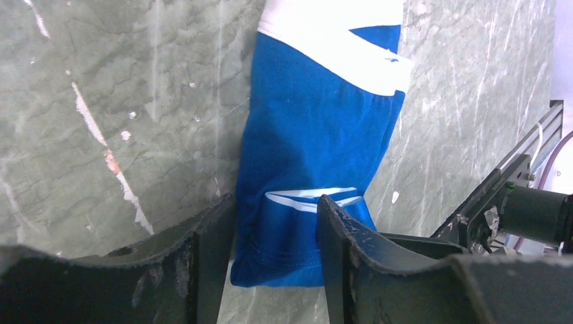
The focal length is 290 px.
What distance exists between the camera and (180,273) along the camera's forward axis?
8.2 centimetres

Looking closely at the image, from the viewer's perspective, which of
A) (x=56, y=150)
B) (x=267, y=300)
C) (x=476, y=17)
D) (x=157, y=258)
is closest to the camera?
(x=157, y=258)

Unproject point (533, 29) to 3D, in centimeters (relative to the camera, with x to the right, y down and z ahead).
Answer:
(32.4, -17.6, 37.7)

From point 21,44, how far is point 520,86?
49.2cm

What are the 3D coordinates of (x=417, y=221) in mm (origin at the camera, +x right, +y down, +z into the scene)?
(124, 54, 271)

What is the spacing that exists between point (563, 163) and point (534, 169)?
152mm

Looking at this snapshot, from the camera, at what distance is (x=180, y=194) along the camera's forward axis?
13.6cm

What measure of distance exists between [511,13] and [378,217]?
0.298m

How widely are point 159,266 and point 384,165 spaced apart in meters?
0.192

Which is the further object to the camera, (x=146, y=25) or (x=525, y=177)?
(x=525, y=177)

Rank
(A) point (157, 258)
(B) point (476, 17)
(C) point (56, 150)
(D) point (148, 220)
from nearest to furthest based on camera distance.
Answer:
(A) point (157, 258), (C) point (56, 150), (D) point (148, 220), (B) point (476, 17)

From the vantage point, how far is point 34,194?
0.105 metres

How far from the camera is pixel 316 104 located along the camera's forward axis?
5.82 inches

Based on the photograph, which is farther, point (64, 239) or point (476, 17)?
point (476, 17)

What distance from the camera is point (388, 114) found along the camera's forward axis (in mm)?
173

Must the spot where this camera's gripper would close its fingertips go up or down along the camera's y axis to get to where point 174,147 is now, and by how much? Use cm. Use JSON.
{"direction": "up", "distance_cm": 2.5}

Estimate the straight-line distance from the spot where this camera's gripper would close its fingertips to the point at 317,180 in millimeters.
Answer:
25

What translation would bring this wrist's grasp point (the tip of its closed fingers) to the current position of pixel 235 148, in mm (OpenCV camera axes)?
(-20, -25, 1)

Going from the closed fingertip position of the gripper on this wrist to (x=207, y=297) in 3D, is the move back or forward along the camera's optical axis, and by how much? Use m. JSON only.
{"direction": "back", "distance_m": 0.040}

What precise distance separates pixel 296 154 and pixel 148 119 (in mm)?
69

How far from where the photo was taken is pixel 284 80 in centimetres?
13.9

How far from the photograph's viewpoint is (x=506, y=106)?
1.184ft

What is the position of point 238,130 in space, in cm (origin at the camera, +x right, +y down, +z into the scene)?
(-2.4, -1.7, 14.9)

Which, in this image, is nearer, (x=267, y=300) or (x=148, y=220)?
(x=148, y=220)

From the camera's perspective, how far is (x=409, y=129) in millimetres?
240

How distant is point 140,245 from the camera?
8.2 cm

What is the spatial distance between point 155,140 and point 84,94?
3.0 centimetres
